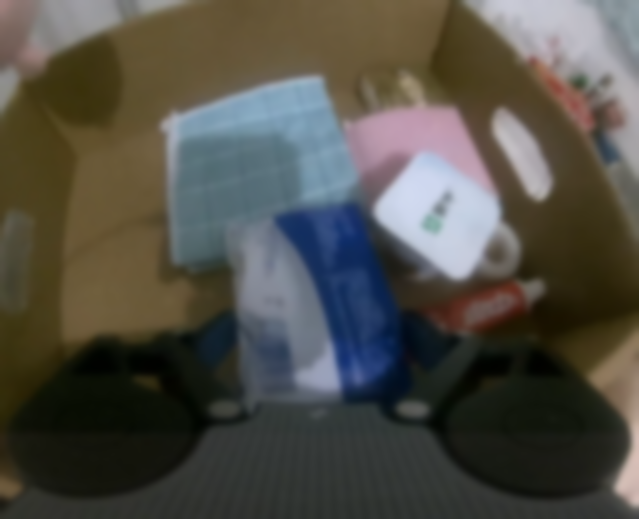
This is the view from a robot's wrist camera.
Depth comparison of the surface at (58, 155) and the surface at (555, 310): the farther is the surface at (58, 155).
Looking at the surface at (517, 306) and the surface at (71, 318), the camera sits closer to the surface at (517, 306).
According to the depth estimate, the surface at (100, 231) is 215 mm from the camera.
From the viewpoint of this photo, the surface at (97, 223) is 216 mm away.
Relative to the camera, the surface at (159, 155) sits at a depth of 234 mm.
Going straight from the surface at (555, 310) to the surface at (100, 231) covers 355 mm.
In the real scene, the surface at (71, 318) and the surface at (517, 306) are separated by 331 mm, point to point.
